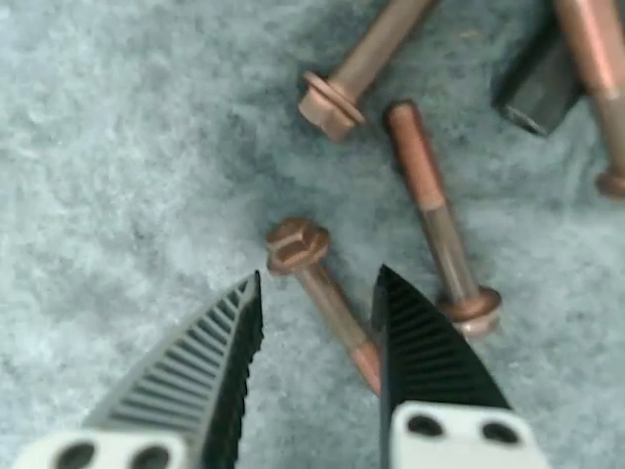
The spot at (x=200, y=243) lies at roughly 132 mm from the camera.
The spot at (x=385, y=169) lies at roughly 125 mm from the camera.
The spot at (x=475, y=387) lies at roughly 85 mm from the camera.
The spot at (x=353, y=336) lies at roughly 137 mm from the camera.
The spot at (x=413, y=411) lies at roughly 76 mm from the camera.
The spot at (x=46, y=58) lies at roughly 113 mm from the camera.
